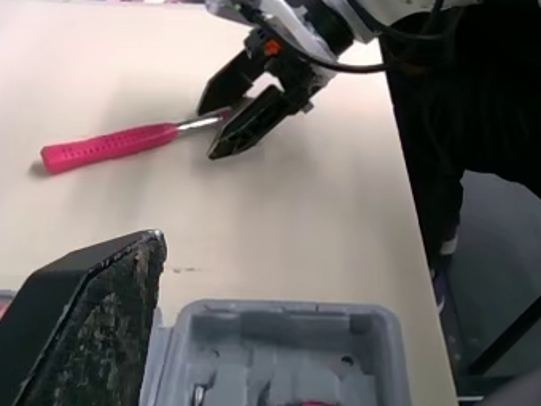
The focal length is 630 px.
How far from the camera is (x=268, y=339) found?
331 mm

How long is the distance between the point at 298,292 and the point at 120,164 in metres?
0.180

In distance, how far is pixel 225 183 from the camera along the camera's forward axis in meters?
0.455

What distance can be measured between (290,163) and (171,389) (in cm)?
22.0

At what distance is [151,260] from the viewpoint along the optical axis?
0.100m

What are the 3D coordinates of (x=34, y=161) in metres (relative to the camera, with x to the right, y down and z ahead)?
(-0.172, -0.030, 0.471)

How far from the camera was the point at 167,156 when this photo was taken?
0.480 meters

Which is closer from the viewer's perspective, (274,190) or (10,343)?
(10,343)

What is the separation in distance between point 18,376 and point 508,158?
35.76 inches

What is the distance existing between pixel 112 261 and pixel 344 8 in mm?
386

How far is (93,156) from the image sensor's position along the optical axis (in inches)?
18.24

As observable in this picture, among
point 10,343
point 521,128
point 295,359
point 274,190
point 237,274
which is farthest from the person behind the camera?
point 521,128

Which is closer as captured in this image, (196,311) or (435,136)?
(196,311)

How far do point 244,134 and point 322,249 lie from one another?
0.368ft

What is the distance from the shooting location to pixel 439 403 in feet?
1.010

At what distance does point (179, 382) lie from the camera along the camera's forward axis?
0.996 feet

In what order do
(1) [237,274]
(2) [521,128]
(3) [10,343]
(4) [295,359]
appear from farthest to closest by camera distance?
(2) [521,128]
(1) [237,274]
(4) [295,359]
(3) [10,343]

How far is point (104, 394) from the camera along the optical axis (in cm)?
7.7

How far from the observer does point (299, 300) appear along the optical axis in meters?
0.363

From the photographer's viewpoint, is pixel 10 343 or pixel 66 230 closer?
pixel 10 343

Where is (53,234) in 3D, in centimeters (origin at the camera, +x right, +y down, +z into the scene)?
(-13.6, 2.0, 40.5)

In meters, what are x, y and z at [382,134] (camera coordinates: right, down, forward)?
(0.091, -0.055, 0.502)

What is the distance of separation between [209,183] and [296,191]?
0.207 ft
